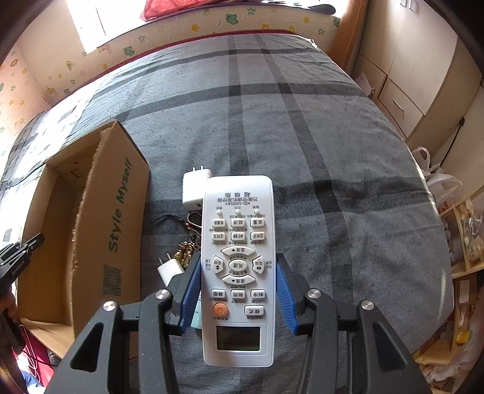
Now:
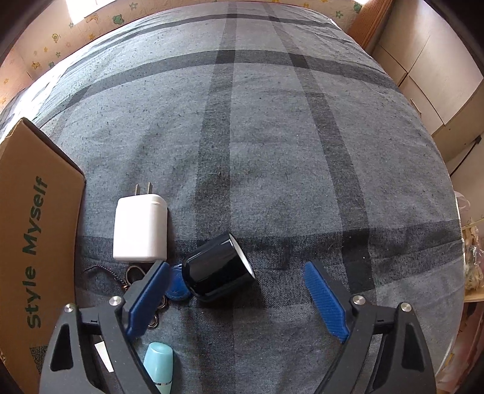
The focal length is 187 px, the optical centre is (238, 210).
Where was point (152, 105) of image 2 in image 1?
[192, 125]
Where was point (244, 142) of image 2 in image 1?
[253, 143]
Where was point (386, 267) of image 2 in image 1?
[351, 204]
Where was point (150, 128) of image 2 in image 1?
[195, 139]
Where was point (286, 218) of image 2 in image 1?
[280, 177]
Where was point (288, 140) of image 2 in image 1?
[278, 140]
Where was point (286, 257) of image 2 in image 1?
[282, 197]
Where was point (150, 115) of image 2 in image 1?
[193, 131]
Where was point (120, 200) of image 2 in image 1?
[185, 174]
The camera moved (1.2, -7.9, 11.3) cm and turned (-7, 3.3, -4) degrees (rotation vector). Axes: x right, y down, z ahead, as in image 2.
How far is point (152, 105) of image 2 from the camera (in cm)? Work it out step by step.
Same point in image 1: (192, 125)
Lens distortion: too large to triangulate
Estimated depth ≈ 18.3 cm
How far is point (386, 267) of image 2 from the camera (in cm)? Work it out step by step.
Same point in image 1: (351, 204)
Lens distortion: too large to triangulate
Estimated depth ≈ 12.3 cm
